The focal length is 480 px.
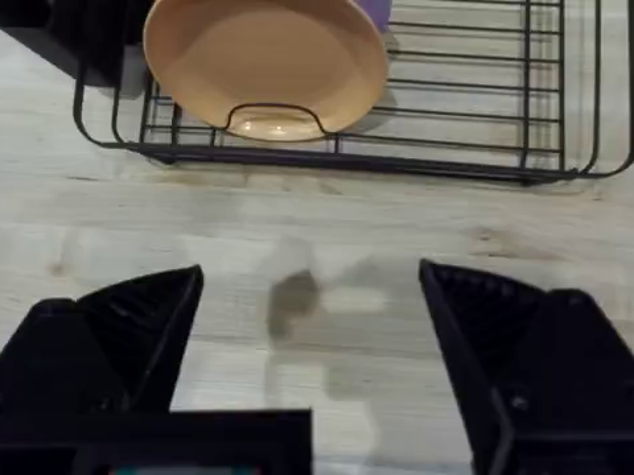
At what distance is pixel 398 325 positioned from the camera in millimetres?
407

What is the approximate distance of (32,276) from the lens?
42.0 centimetres

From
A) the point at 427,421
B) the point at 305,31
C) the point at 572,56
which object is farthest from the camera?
the point at 572,56

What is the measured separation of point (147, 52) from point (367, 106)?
16.7 cm

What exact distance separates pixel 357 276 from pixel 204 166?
167mm

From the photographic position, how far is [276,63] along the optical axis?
363mm

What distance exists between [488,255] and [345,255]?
0.120 meters

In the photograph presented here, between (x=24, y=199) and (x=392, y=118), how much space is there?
34.0cm

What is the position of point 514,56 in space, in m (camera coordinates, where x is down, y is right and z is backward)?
(-0.163, 0.176, -0.434)

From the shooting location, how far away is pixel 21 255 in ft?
1.387

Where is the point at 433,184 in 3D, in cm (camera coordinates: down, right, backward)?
(-4.7, 10.1, -42.2)

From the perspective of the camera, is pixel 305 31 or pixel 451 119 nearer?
pixel 305 31

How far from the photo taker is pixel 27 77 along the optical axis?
44.5cm

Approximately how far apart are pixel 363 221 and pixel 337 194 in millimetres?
33

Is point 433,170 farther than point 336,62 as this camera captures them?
Yes

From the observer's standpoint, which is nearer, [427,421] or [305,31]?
[305,31]

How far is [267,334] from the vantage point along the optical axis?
409mm

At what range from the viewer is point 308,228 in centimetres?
42.0

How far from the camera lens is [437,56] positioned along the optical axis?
0.435 m

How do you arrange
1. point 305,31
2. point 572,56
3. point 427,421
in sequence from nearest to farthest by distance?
1. point 305,31
2. point 427,421
3. point 572,56

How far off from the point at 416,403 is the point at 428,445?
0.034 metres

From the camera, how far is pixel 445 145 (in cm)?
42.4

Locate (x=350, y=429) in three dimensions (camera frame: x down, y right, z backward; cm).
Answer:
(15.7, 2.7, -39.7)
